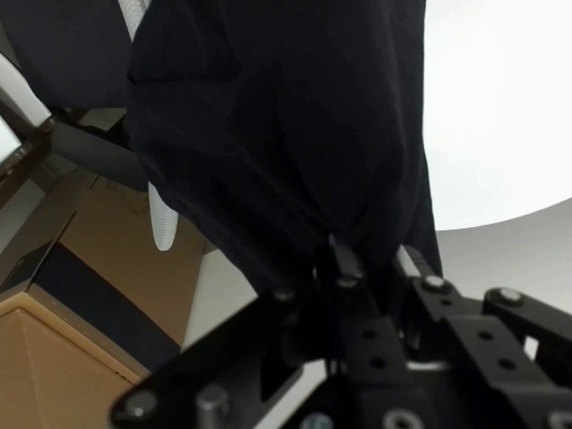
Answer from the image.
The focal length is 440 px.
As far as I can tell, point (6, 78) is 100.2 centimeters from the camera.
Between point (115, 177) and point (240, 412), the greater distance from the camera belongs to point (115, 177).
Measured from the camera, point (363, 351) is 9.2 centimeters away.
The depth of point (437, 311) is 11.8 centimeters.
